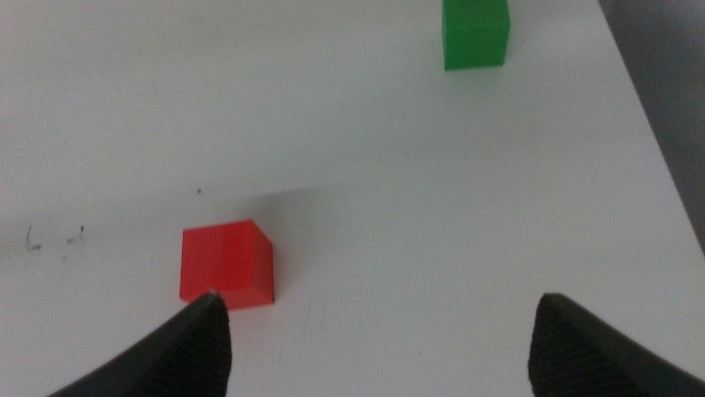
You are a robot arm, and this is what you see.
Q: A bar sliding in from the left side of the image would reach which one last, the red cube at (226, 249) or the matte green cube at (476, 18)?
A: the matte green cube
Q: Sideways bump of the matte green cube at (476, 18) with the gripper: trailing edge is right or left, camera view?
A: left
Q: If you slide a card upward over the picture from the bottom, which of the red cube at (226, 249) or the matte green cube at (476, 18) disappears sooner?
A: the red cube
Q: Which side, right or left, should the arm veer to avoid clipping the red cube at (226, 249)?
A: right
